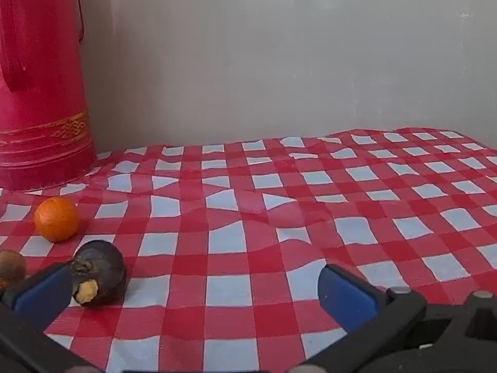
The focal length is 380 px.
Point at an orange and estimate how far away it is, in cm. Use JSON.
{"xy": [56, 216], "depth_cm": 31.0}
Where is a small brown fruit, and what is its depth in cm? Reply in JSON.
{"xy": [7, 264], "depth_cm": 24.7}
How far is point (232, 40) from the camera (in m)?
0.515
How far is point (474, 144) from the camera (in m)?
0.459
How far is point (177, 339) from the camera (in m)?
0.206
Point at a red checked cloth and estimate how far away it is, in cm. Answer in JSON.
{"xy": [227, 234], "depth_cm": 30.9}
